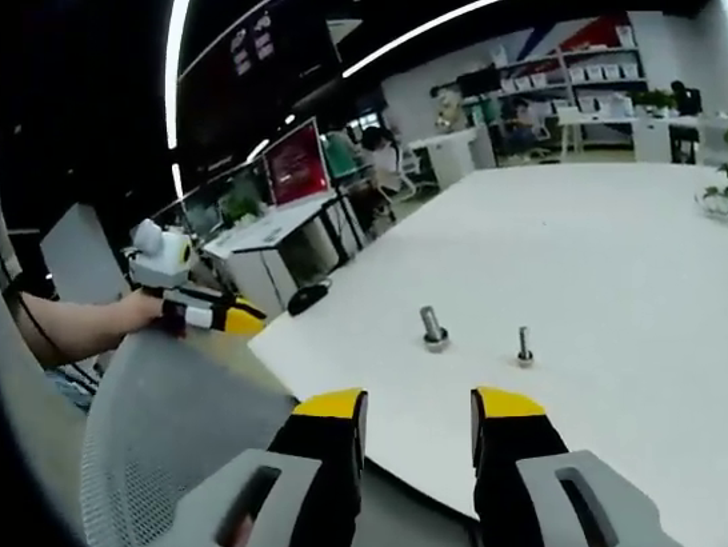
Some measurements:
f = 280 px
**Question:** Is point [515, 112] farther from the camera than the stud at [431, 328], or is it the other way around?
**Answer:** point [515, 112]

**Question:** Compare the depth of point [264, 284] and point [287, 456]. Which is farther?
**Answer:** point [264, 284]

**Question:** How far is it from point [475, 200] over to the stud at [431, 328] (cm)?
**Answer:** 62.9

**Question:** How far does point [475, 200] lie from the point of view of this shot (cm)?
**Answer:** 84.5

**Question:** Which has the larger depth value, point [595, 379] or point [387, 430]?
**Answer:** point [387, 430]

